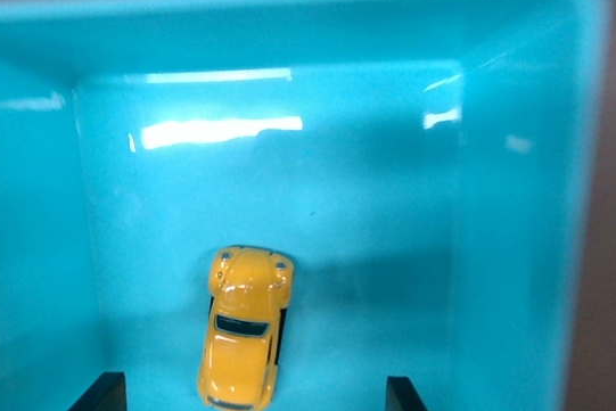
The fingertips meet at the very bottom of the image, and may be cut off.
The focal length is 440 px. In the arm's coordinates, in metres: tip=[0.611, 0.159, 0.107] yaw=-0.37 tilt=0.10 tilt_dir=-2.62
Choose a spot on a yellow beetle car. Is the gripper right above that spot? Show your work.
Yellow beetle car: at (249, 280)
Where the gripper would land: (276, 319)
Gap right in the picture ≈ -0.015 m
Gap up in the picture ≈ 0.022 m
Picture right, in the arm's axes = (cos(yaw), sin(yaw)) = (cos(-0.37), sin(-0.37)) = (0.932, -0.362)
Picture up, in the arm's axes = (-sin(yaw), cos(yaw)) = (0.362, 0.932)
Move = gap right * picture right + gap up * picture up = -0.015 * (0.932, -0.362) + 0.022 * (0.362, 0.932) = (-0.006, 0.026) m
Target = tip + move = (0.611, 0.159) + (-0.006, 0.026) = (0.605, 0.185) m
Distance to move = sqrt((-0.006)^2 + 0.026^2) = 0.027 m
Lined up (within 0.02 m)? 0.027 >= 0.02, so no
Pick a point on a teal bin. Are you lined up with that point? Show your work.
Teal bin: at (388, 132)
Where the gripper would land: (276, 319)
Gap right in the picture ≈ 0.063 m
Gap up in the picture ≈ 0.102 m
Picture right, in the arm's axes = (cos(yaw), sin(yaw)) = (cos(-0.37), sin(-0.37)) = (0.932, -0.362)
Picture up, in the arm's axes = (-sin(yaw), cos(yaw)) = (0.362, 0.932)
Move = gap right * picture right + gap up * picture up = 0.063 * (0.932, -0.362) + 0.102 * (0.362, 0.932) = (0.096, 0.072) m
Target = tip + move = (0.611, 0.159) + (0.096, 0.072) = (0.707, 0.231) m
Distance to move = sqrt(0.096^2 + 0.072^2) = 0.120 m
Lined up (within 0.02 m)? 0.120 >= 0.02, so no
